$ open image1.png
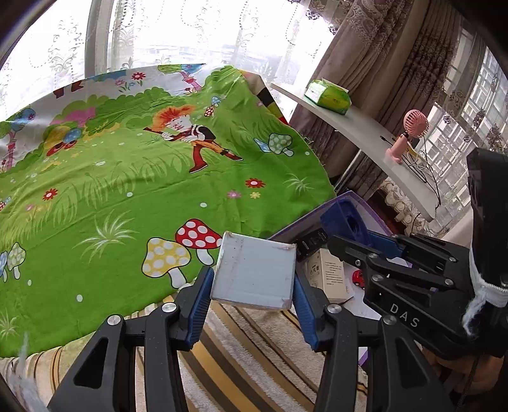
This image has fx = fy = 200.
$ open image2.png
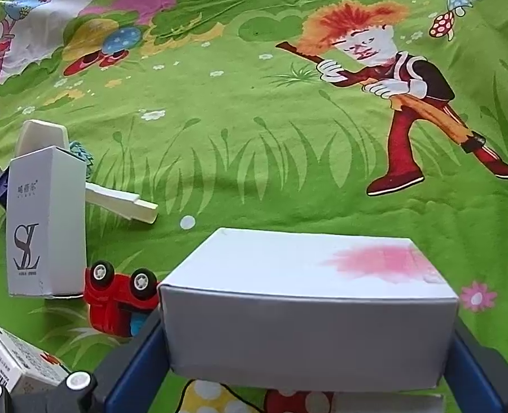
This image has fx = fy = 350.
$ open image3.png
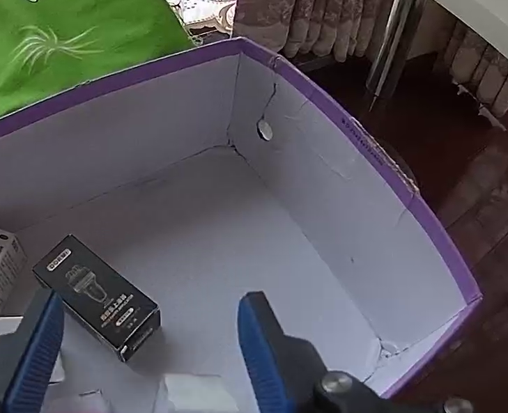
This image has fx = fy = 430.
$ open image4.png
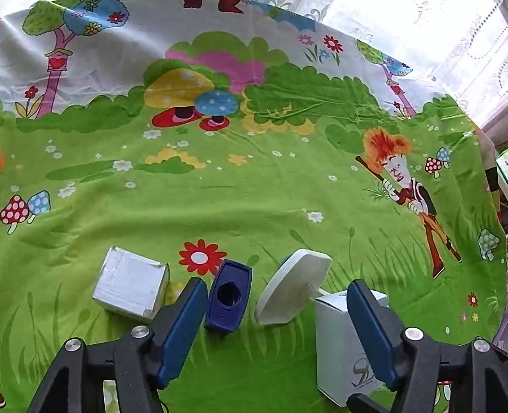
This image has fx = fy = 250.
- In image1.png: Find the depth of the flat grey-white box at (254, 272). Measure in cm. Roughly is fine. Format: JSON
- {"result_cm": 10}
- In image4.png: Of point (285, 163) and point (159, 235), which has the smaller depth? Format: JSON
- {"result": "point (159, 235)"}
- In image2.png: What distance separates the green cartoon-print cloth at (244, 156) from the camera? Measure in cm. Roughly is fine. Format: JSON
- {"result_cm": 24}
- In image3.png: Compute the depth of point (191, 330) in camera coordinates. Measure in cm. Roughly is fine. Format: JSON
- {"result_cm": 29}
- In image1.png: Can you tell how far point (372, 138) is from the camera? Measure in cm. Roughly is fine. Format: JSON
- {"result_cm": 50}
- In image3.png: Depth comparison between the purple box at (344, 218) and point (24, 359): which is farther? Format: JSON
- {"result": "purple box at (344, 218)"}
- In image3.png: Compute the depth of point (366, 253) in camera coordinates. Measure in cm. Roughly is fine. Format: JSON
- {"result_cm": 29}
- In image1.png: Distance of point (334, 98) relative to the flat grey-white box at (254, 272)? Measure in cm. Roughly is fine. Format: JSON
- {"result_cm": 63}
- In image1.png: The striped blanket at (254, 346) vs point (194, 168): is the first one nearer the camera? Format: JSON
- {"result": true}
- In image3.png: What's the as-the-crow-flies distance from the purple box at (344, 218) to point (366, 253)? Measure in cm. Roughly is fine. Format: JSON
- {"result_cm": 3}
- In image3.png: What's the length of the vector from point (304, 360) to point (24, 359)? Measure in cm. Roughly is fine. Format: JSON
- {"result_cm": 6}
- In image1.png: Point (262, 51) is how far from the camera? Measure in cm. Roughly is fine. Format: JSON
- {"result_cm": 55}
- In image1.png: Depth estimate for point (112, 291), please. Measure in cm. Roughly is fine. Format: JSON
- {"result_cm": 18}
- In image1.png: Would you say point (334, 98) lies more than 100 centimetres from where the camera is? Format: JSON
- {"result": false}
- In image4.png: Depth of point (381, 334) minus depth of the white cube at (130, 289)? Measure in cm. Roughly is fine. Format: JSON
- {"result_cm": -7}
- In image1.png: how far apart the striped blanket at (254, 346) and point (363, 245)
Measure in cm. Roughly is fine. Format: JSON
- {"result_cm": 11}
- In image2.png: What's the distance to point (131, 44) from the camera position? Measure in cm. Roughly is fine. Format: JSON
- {"result_cm": 38}
